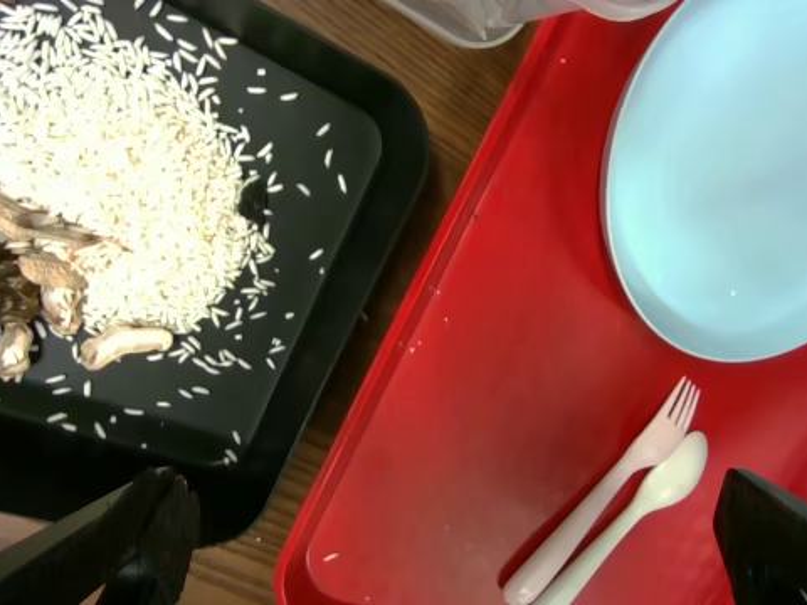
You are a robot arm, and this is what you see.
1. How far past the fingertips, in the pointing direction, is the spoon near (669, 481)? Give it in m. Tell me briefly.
0.158m ahead.
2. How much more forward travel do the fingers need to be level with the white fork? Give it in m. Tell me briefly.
0.161m.
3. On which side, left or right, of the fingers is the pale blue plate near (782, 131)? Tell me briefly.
Right!
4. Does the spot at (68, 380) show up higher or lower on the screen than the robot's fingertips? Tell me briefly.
In the photo, the spot at (68, 380) appears higher than the robot's fingertips.
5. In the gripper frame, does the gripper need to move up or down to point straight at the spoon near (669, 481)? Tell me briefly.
Go down.
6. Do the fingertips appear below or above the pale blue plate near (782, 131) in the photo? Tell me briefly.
In the photo, the fingertips are below the pale blue plate near (782, 131).
